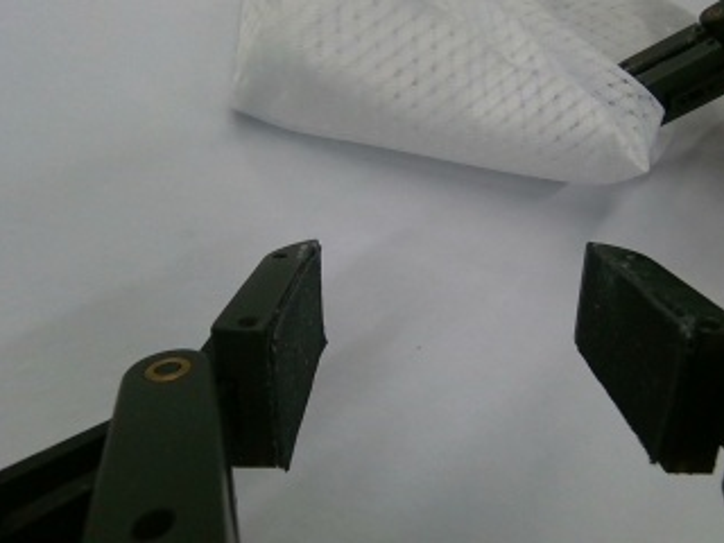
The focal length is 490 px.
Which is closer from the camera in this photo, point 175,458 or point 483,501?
point 175,458

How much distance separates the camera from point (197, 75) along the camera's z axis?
19.6 centimetres

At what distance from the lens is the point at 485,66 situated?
0.578ft

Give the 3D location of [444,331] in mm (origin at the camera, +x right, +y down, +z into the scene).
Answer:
(29, 21, 168)

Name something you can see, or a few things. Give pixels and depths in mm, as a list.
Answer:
- cloth [455,84]: 176 mm

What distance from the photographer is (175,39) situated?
7.97 inches

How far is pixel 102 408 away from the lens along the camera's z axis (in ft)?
0.464

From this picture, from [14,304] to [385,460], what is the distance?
11.7cm

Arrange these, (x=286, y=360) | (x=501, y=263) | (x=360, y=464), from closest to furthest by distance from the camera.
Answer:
(x=286, y=360) < (x=360, y=464) < (x=501, y=263)

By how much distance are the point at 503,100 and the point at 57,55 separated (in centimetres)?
16.5

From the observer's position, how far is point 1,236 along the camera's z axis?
0.156m

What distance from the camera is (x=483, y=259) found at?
0.183 meters

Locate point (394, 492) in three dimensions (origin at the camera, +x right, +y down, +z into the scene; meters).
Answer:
(0.010, 0.065, 0.144)

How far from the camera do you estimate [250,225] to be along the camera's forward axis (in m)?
0.172

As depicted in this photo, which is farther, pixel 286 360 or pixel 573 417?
pixel 573 417

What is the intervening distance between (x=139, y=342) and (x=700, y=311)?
142 millimetres

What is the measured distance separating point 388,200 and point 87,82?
117mm

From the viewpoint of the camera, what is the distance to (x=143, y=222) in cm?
16.6
